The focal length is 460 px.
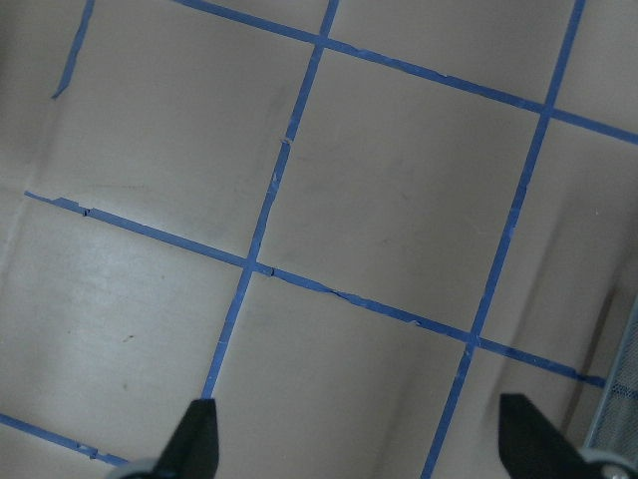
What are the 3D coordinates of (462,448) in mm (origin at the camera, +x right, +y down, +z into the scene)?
(142, 210, 466)

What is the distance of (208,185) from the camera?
0.477 meters

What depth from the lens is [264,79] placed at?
47.4 centimetres

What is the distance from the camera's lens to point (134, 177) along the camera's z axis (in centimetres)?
48.1

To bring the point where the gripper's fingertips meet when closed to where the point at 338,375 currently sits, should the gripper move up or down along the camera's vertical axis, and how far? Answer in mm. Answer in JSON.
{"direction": "down", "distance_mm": 81}

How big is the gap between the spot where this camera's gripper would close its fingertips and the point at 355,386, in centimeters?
32.5

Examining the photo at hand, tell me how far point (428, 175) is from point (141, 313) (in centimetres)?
32.7

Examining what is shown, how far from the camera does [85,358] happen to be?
19.08 inches

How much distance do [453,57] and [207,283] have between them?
13.30 inches

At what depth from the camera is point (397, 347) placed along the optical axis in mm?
469

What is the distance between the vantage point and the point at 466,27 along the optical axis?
0.464 meters

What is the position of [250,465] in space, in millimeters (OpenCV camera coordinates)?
(-72, 232, 477)

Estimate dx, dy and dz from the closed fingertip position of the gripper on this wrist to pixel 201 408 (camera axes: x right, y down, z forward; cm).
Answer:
(-4.7, -0.7, -2.1)

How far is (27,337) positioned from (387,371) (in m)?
0.379

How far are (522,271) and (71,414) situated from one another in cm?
48.9

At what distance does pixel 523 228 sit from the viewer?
18.20 inches

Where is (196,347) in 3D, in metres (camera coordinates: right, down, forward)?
(-0.128, 0.112, 0.479)

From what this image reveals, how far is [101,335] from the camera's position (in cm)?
48.4

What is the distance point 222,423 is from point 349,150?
30.9 centimetres

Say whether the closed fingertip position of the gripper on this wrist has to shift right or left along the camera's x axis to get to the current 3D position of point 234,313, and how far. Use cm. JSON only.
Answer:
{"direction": "left", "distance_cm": 10.0}

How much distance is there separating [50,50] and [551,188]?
535mm

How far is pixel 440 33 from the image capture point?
46.5cm
